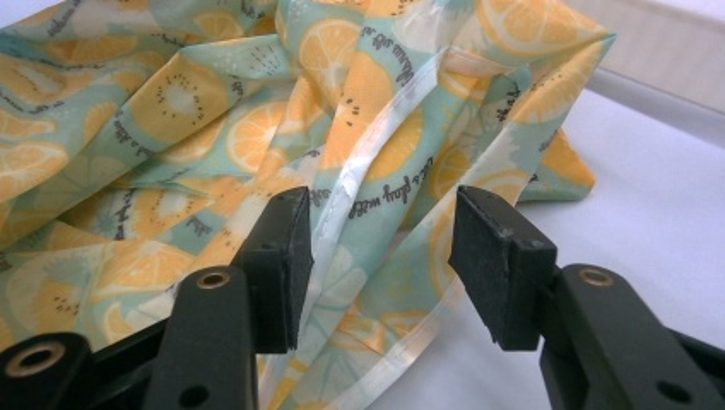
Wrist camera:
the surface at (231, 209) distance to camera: 6.6 in
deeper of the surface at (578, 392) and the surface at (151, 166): The surface at (151, 166)
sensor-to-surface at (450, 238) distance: 4.1 in
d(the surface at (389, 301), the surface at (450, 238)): 1.4 in
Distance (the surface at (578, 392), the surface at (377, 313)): 2.9 in
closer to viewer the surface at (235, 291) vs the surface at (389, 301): The surface at (235, 291)
